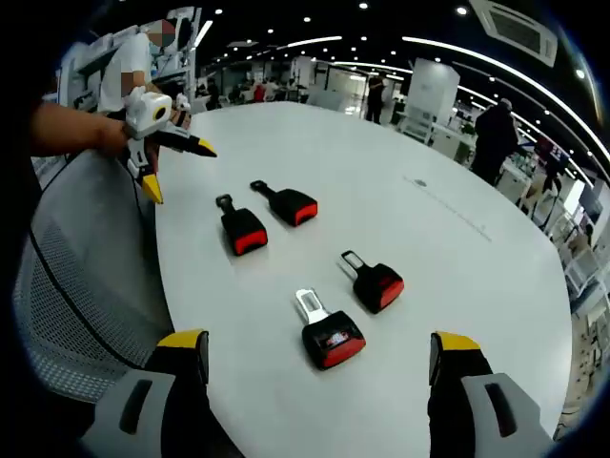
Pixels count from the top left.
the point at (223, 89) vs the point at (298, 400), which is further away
point at (223, 89)

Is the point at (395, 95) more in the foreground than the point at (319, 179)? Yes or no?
no

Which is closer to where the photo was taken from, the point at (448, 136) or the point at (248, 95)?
point at (448, 136)

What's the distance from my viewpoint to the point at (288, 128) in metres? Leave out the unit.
0.77

